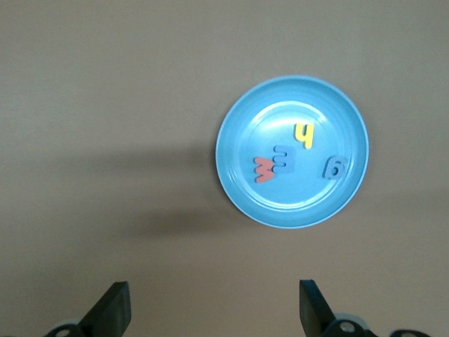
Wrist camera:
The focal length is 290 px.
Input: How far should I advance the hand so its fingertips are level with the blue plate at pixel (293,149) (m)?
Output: 0.239 m from the fingertips.
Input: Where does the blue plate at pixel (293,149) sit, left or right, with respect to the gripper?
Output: Right for the blue plate at pixel (293,149).
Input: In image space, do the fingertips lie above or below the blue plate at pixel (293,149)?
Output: The fingertips appear below the blue plate at pixel (293,149) in the picture.
